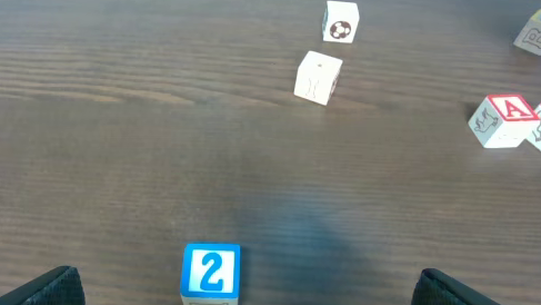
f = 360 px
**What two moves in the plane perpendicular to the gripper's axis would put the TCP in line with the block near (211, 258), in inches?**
Move 0.7 inches to the left and 2.3 inches down.

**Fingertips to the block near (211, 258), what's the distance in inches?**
Something like 3.9 inches.

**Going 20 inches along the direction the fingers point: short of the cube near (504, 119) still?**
no

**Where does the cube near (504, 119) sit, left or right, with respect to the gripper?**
Right, no doubt.

